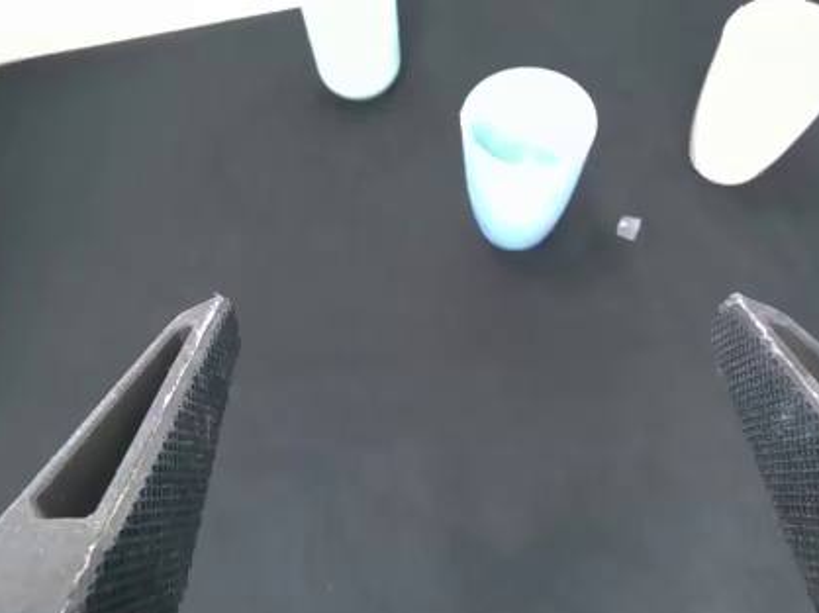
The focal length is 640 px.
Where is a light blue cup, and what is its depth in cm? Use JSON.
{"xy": [528, 114], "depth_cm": 40.0}
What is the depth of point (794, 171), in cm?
46.4
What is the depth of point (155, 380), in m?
0.100
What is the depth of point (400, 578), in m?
0.366
